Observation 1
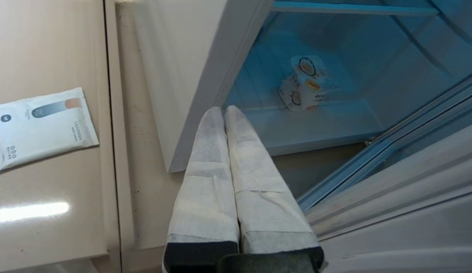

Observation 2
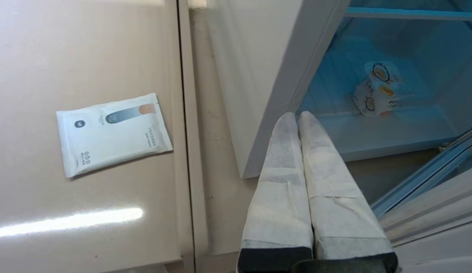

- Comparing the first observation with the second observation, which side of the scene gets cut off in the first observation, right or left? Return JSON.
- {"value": "left"}
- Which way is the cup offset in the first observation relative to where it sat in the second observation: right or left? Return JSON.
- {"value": "left"}
